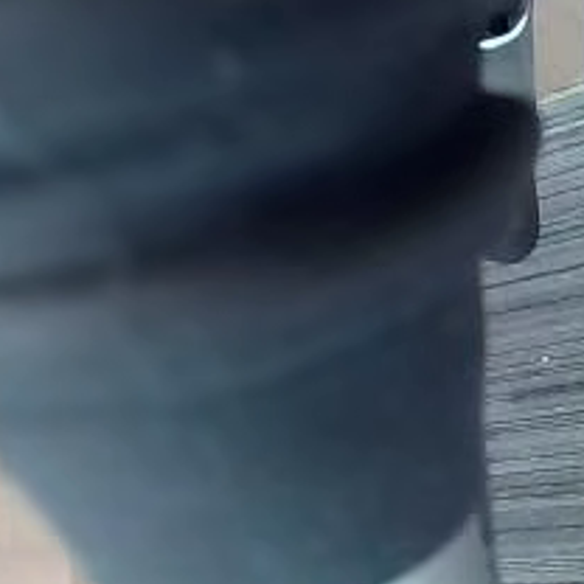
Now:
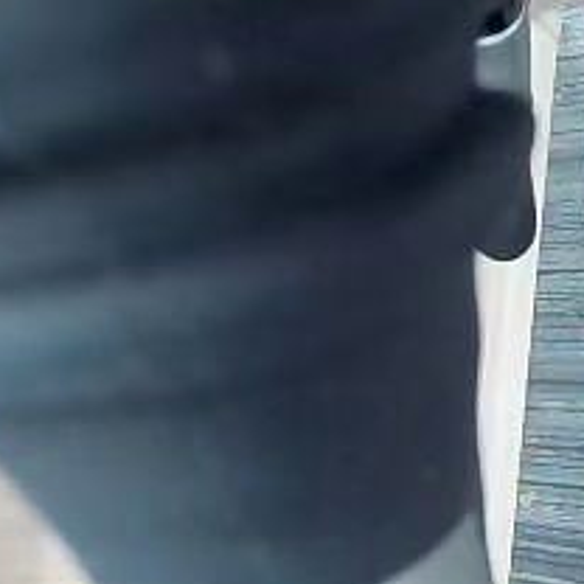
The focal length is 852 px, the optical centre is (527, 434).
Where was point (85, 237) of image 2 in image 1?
on the gripper
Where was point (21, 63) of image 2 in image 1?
on the gripper
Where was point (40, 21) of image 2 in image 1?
on the gripper
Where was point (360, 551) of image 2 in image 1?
on the gripper
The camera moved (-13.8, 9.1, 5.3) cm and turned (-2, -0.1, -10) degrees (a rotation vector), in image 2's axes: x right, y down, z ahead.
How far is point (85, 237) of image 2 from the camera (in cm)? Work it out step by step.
Same point in image 1: it moves with the camera, so can't triangulate
Depth by eye ~ 4.2 cm
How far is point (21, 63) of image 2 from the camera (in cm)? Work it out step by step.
Same point in image 1: it moves with the camera, so can't triangulate
Depth by eye ~ 3.8 cm
